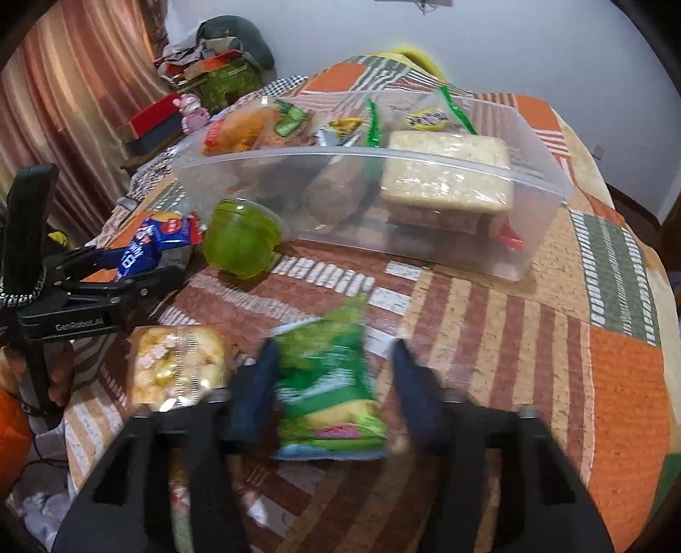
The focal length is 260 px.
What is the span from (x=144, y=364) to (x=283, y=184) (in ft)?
0.396

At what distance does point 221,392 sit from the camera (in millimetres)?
77

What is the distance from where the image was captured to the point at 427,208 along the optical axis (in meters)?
0.124

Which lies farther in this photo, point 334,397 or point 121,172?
point 121,172

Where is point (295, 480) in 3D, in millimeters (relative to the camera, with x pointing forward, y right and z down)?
(85, -15, 81)

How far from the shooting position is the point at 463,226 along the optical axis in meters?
0.124

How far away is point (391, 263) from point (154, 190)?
1.504ft

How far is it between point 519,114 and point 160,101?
120.4 cm

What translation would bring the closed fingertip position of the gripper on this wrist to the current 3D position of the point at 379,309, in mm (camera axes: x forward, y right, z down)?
(5, 23, -23)

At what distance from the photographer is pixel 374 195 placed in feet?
0.431

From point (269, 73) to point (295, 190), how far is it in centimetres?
182.5

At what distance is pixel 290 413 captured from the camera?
0.093 metres

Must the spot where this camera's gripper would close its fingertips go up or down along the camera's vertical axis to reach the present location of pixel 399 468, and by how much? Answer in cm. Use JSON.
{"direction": "down", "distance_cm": 3.8}

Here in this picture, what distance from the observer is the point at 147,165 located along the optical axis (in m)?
0.701

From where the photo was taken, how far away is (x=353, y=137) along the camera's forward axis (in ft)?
0.624

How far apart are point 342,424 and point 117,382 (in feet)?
0.562

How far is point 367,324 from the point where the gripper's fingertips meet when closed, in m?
0.022

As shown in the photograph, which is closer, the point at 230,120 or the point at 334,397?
the point at 334,397

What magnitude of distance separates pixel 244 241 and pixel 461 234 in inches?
4.75

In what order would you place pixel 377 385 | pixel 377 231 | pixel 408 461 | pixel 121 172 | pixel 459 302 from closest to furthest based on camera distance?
pixel 408 461
pixel 377 385
pixel 459 302
pixel 377 231
pixel 121 172

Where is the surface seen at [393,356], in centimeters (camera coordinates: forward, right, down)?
(10.4, 2.5, 3.1)

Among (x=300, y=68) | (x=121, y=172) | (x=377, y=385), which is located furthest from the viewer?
(x=300, y=68)

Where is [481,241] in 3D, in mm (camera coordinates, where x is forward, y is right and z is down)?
(127, 81, -22)

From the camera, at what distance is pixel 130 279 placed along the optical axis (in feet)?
0.436

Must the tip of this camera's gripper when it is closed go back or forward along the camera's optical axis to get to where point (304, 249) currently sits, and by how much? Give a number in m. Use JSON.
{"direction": "forward", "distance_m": 0.044}

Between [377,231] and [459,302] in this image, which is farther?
[377,231]

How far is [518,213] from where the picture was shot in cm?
10.2
